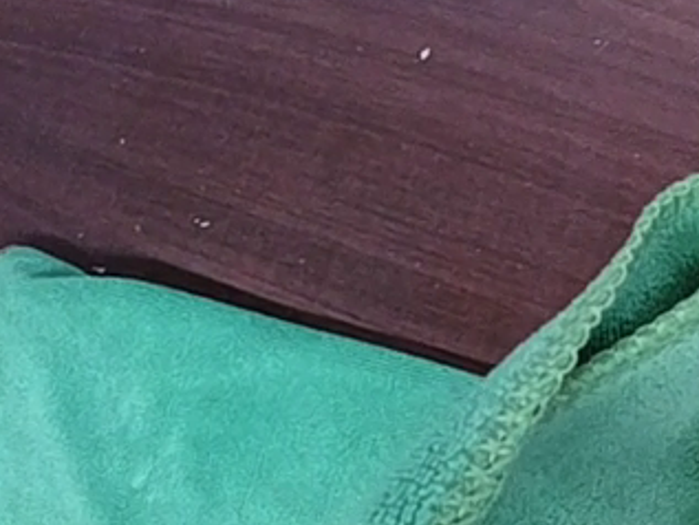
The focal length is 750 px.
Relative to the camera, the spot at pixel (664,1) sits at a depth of 29 cm.
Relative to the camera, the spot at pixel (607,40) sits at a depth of 29 cm.
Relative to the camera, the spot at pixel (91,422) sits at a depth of 27 cm.
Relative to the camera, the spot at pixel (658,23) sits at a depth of 29 cm.
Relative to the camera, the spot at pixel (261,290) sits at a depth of 28 cm.
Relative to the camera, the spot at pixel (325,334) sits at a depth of 27 cm.
